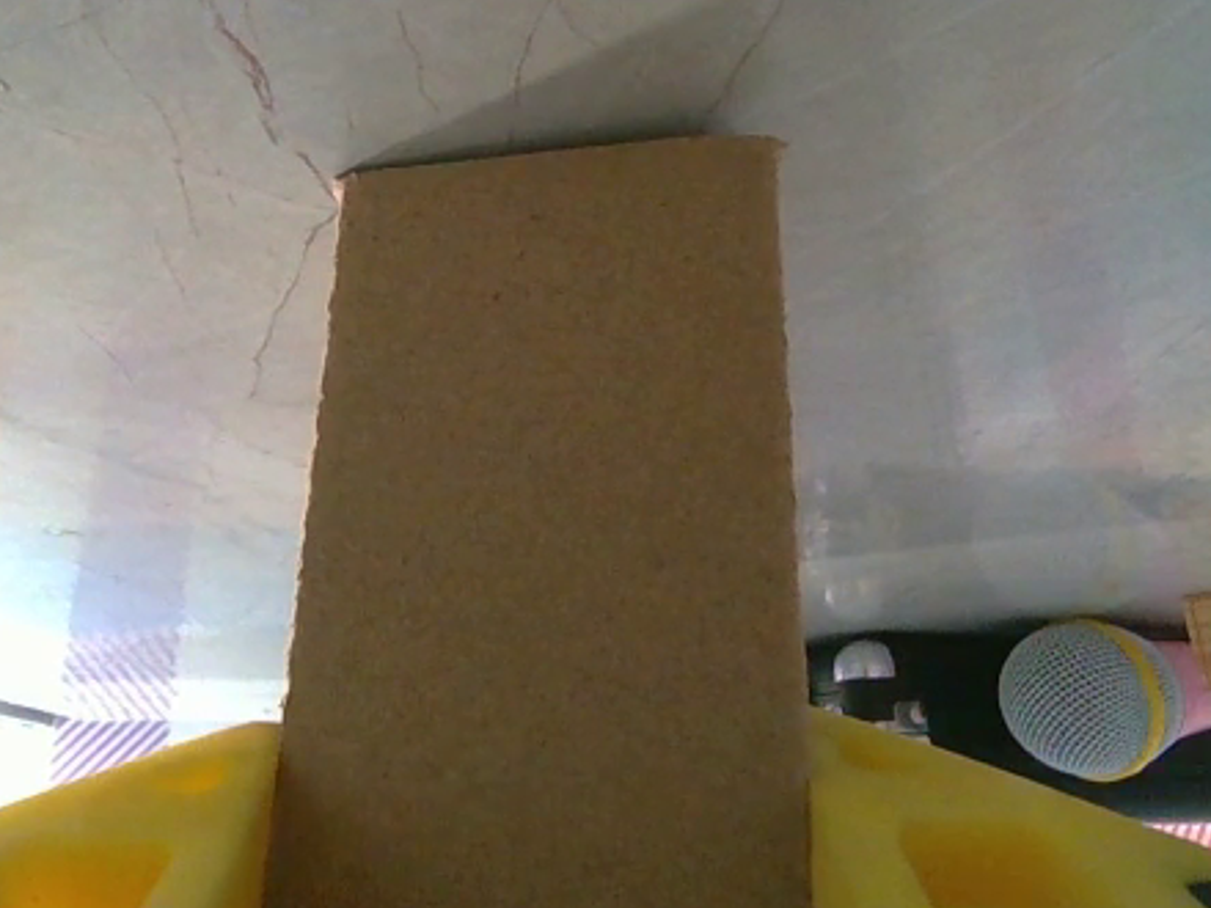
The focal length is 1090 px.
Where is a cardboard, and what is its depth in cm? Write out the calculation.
Position in the image: (540, 796)
Edges: (301, 577), (794, 577)
Apparent span = 794 - 301 = 493 px
Real span: about 3.7 cm
Depth = focal length * real span / apparent span = 1090 * 3.7 / 493 = 8.2 cm
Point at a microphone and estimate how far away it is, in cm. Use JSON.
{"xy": [1096, 697], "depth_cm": 34.4}
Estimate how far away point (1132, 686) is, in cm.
34.3
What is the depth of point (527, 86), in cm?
9.2
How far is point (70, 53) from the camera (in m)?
0.087
